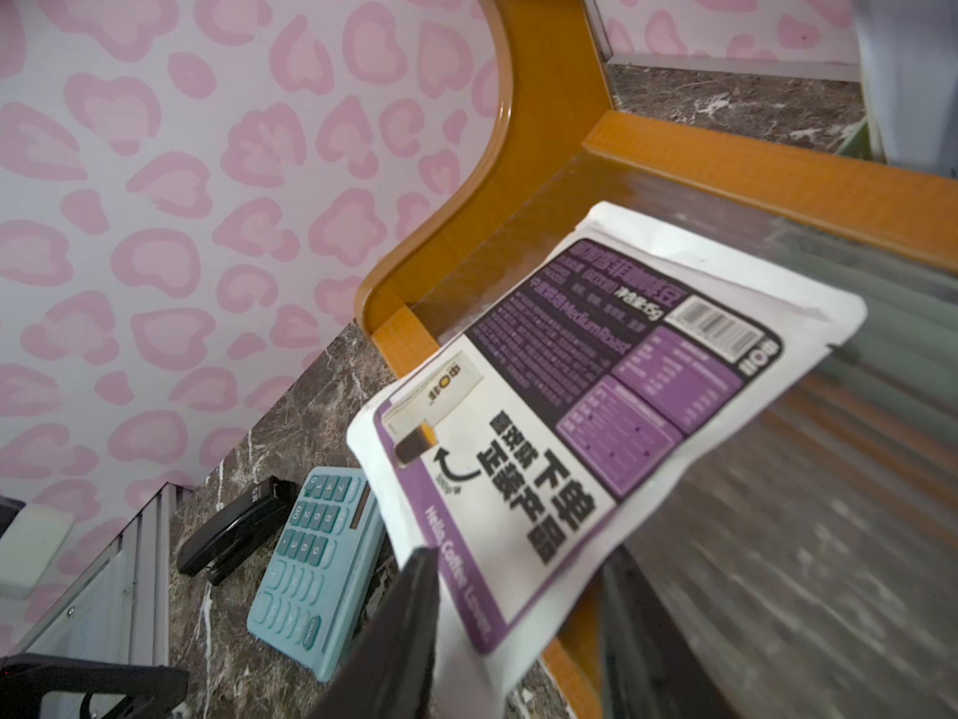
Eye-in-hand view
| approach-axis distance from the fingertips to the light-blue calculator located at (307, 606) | 0.14 meters. |
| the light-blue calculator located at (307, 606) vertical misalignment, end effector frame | Down by 0.23 meters. |
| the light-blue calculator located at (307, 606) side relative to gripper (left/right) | Left. |
